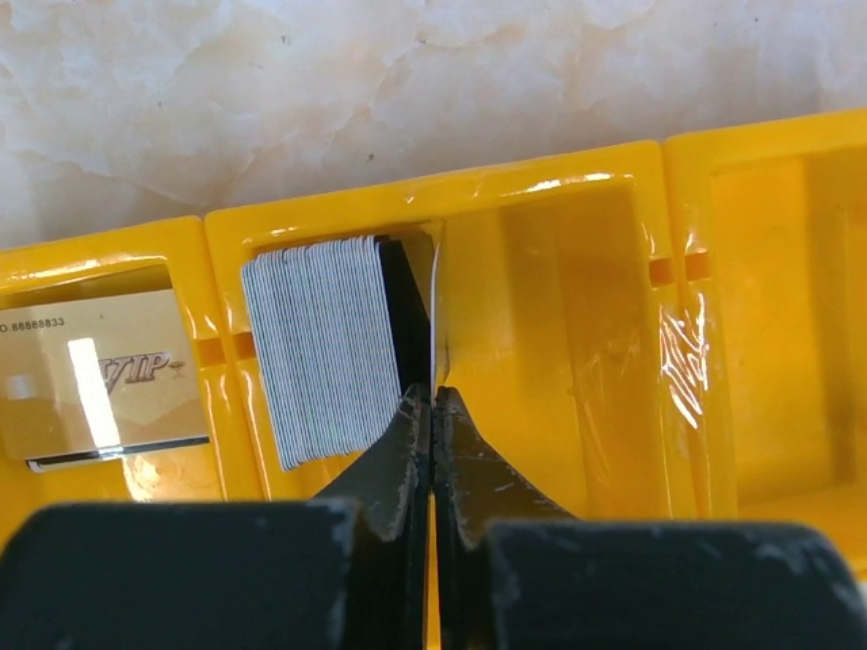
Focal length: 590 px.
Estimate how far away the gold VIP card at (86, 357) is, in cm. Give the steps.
True size ≈ 5.9 cm
Opposite edges: (77, 300), (104, 458)
Size in pixels = √((104 - 77)² + (458 - 300)²) = 160 px
Depth = focal length · true size / size in pixels = 590 · 5.9 / 160 = 21.8 cm
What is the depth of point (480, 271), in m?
0.229
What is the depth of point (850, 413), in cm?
24.9
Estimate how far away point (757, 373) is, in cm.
24.4
